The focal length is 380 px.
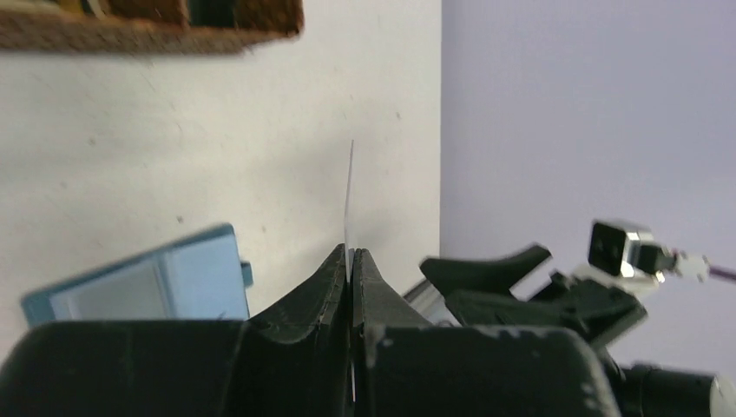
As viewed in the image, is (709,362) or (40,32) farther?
(709,362)

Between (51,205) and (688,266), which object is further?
(688,266)

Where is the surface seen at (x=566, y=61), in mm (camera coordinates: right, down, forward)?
(354, -268, 657)

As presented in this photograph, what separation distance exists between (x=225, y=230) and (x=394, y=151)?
0.344 meters

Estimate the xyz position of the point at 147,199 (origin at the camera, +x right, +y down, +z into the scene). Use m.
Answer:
(-0.170, -0.011, 0.290)

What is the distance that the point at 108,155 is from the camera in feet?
0.868

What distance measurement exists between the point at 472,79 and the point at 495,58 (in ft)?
0.180

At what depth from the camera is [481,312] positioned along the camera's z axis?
0.249 metres

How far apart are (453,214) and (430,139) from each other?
187 mm

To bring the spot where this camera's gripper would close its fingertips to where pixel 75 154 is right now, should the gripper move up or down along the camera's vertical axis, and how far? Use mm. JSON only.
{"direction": "up", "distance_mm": 56}

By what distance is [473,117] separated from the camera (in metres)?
0.760

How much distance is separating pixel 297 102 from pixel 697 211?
2.118 feet

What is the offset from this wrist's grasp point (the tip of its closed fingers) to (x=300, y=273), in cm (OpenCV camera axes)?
(-7.3, 5.5, 30.0)

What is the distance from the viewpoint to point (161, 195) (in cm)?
30.0

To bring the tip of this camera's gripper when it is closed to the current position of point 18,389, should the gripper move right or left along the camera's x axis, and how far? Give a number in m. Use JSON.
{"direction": "left", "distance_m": 0.022}

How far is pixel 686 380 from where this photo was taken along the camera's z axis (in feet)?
0.858

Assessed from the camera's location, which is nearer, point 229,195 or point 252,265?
point 229,195

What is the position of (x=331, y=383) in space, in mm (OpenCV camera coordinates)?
(-8, 39, 86)

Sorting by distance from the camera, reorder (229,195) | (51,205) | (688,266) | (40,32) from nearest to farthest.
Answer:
(40,32), (51,205), (688,266), (229,195)

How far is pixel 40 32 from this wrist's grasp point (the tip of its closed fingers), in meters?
0.198

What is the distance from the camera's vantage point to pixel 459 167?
31.26 inches

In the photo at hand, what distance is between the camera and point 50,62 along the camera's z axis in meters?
0.234

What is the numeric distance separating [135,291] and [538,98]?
69.6cm

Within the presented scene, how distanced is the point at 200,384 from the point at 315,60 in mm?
453

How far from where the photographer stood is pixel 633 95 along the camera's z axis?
0.614 metres

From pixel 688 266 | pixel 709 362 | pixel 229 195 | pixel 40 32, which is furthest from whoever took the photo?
pixel 709 362

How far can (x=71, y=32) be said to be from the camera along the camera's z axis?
7.70 inches
